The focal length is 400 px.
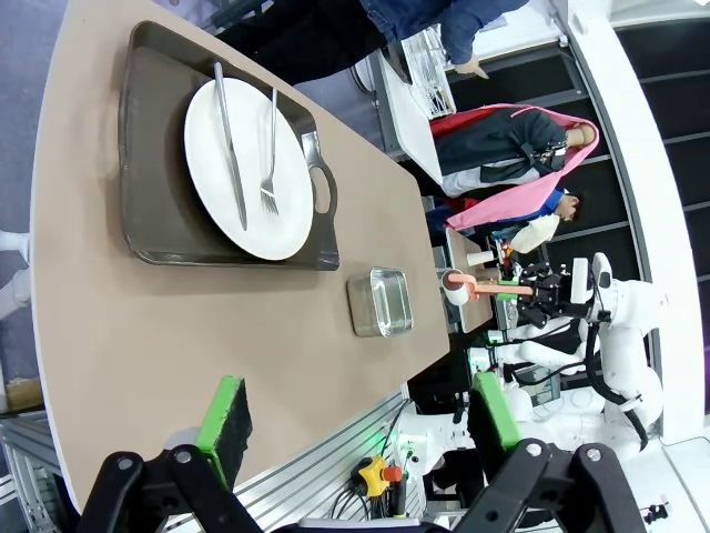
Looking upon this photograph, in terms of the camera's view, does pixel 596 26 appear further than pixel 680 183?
Yes

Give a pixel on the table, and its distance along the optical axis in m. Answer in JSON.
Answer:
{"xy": [134, 322], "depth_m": 0.331}

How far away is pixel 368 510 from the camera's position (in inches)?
34.41

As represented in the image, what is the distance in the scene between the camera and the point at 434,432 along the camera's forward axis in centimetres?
107.2

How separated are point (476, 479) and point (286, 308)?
2.147 meters

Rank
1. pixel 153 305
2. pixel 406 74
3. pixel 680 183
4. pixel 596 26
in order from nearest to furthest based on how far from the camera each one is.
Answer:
pixel 153 305, pixel 406 74, pixel 680 183, pixel 596 26

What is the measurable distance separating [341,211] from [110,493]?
0.700 metres

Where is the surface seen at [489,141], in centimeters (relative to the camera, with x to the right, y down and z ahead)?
(70.4, -68.0, 194.0)

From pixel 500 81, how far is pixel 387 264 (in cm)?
487.0

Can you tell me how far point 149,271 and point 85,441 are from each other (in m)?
0.172

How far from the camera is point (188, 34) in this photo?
1.473 feet

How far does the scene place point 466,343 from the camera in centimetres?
208.6

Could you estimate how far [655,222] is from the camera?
3632 millimetres

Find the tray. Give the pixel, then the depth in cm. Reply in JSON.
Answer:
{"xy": [150, 212], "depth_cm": 36.6}

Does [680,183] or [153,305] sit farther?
[680,183]

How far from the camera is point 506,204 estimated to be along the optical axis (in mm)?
2041

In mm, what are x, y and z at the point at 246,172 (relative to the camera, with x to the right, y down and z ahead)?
(-139, -130, 501)

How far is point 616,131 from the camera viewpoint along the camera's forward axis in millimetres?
3806

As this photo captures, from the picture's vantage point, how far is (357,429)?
938mm
